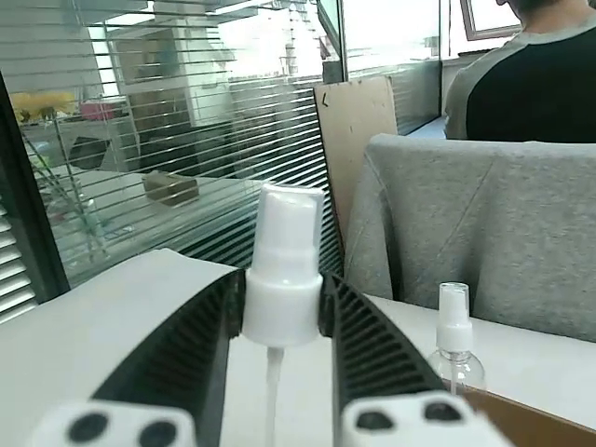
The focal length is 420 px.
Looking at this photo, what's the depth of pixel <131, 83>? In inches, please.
Around 29.7 inches.
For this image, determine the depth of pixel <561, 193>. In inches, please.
Around 15.3 inches.
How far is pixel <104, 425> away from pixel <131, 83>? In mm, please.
Around 794 millimeters.
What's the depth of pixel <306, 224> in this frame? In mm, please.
Around 123 millimeters.
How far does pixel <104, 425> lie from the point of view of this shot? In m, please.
Around 0.067 meters.
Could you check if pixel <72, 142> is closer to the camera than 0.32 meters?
Nope.
